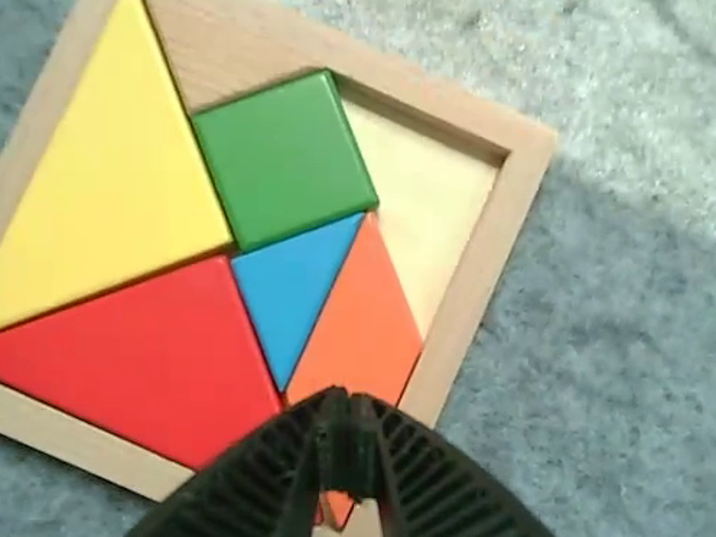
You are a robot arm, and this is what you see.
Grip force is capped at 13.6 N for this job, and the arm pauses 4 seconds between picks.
> Which is further into the scene, pixel <120, 186> or pixel <407, 453>?
Pixel <120, 186>
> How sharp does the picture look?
Slightly soft
> Do you think pixel <360, 471> or the blue triangle near <292, 290> is closer to the camera?
Pixel <360, 471>
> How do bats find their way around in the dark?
Many bats make high-pitched calls and listen for the echoes.
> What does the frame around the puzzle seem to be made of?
Light-coloured wood
> What's the camera depth reading for the yellow triangle near <104, 182>?
Approximately 0.159 meters
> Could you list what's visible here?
A tray holding yellow, red, green, blue and orange shape pieces, a speckled grey surface, and a dark ridged gripper.
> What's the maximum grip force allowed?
13.6 N
> dist the red triangle near <133, 361> to the green square near <283, 153>?
Approximately 0.060 meters
